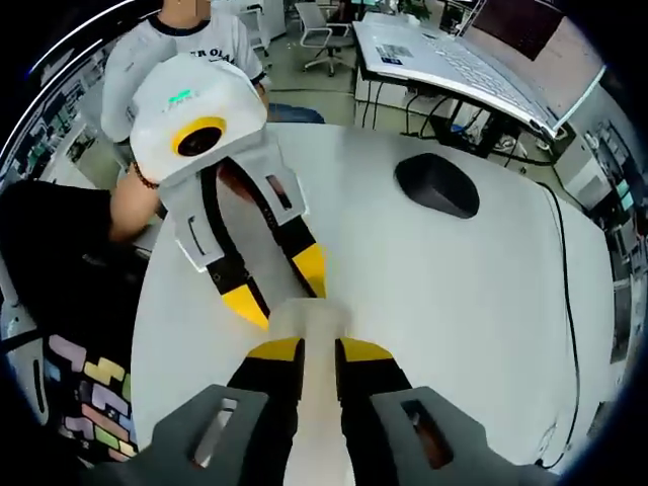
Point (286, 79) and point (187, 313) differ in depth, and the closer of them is point (187, 313).
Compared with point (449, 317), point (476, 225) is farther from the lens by 4 centimeters.
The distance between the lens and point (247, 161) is 13 centimeters.
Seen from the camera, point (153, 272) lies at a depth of 18 centimeters.
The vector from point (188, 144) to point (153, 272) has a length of 17 centimeters.
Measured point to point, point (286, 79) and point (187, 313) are 242 centimeters apart.
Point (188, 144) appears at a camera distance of 8 centimeters.
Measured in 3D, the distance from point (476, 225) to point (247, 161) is 24 centimeters.
